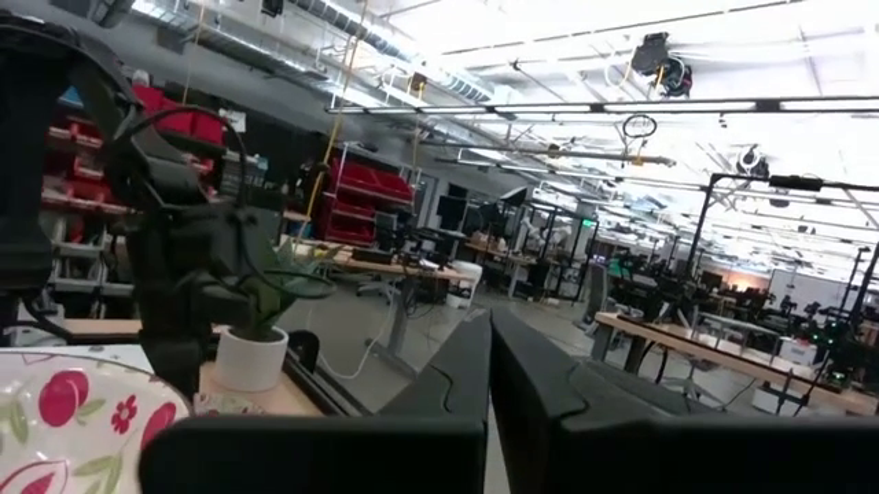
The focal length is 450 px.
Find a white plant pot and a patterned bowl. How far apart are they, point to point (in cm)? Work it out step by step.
White plant pot: at (249, 364), depth ≈ 62.3 cm
Patterned bowl: at (87, 406), depth ≈ 17.4 cm
Offset across the image ≈ 16.5 cm
Depth offset = 62.3 − 17.4 = 44.9 cm
Straight-line distance = √(offset across the image² + depth offset²) = √(16.5² + 44.9²) = 47.8 cm
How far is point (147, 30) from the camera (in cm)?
443.4
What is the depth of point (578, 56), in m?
4.302
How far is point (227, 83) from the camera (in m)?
4.827
